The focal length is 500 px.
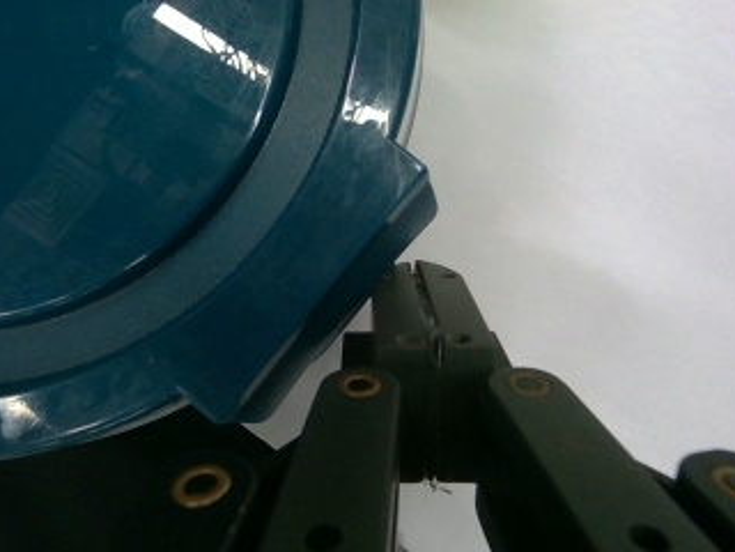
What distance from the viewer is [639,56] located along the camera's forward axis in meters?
0.152

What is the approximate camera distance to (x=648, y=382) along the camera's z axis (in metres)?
0.146

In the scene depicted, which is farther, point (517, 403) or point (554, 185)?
point (554, 185)

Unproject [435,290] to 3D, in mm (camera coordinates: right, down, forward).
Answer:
(13, 3, 99)

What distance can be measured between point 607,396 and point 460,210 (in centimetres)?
7.0

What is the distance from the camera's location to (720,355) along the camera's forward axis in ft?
0.477

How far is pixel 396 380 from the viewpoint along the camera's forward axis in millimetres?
73

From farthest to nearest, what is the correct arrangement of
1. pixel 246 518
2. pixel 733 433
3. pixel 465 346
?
pixel 733 433
pixel 465 346
pixel 246 518

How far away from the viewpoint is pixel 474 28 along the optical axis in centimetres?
15.6

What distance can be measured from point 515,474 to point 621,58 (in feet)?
0.466

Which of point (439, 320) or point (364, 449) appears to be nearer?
point (364, 449)

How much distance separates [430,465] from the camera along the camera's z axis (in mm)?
79

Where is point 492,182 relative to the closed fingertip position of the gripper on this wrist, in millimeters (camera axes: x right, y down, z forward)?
(29, -35, 40)

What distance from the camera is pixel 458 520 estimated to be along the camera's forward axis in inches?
5.74

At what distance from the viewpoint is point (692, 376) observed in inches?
5.73

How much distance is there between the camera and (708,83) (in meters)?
0.150

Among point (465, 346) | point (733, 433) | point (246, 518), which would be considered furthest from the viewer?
point (733, 433)

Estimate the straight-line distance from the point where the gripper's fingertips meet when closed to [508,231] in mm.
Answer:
55

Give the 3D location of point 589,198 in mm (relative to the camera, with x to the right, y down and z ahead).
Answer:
(67, -23, 150)

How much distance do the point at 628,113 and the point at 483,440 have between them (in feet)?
0.407

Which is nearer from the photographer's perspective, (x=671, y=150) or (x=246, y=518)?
(x=246, y=518)

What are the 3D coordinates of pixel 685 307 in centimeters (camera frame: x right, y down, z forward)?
(9.5, 0.9, 14.7)

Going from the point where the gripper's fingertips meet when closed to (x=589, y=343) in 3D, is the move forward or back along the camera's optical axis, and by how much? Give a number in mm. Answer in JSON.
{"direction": "forward", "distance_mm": 35}

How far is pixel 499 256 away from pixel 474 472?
85 mm

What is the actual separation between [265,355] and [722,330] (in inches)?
5.44

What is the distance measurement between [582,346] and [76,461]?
0.487ft

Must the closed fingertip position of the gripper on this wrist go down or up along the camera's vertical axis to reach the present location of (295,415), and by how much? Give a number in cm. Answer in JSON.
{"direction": "down", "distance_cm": 3.4}
